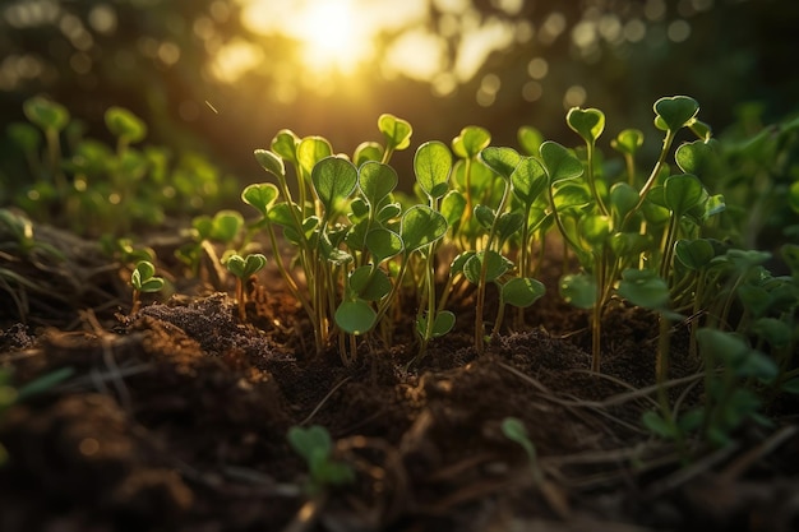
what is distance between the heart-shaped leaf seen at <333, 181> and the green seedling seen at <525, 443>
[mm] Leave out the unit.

89

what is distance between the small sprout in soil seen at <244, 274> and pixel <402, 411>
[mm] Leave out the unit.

68

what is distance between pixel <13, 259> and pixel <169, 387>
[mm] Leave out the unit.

126

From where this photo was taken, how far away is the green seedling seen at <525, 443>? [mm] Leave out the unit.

222

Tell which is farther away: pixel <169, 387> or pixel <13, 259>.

pixel <13, 259>

